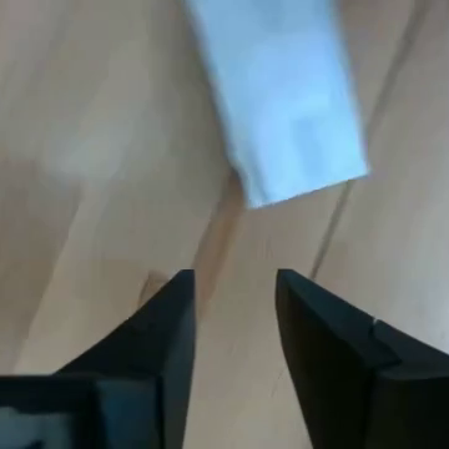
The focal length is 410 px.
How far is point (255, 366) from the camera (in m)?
0.152
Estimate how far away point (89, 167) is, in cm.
13.7
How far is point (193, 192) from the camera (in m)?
0.144
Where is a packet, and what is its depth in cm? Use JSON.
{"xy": [283, 100], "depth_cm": 14.7}
